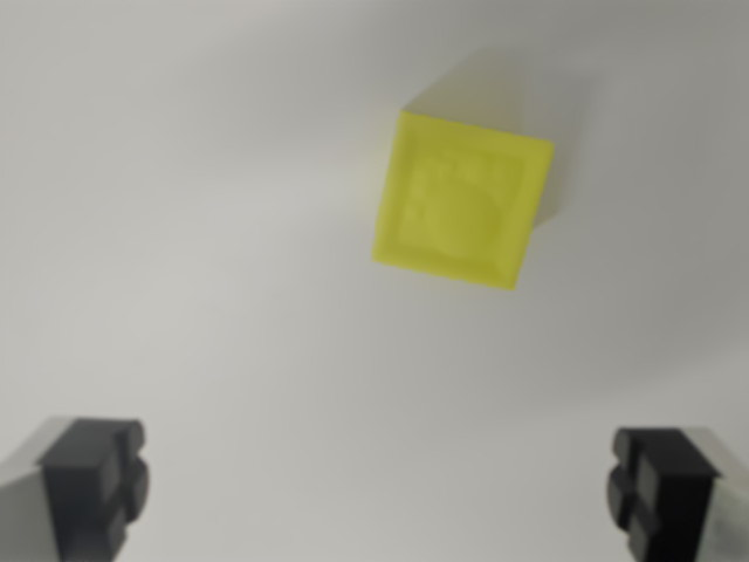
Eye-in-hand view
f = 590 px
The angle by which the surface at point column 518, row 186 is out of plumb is 85 deg.
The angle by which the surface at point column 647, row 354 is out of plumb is 90 deg.
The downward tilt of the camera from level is 74 deg.
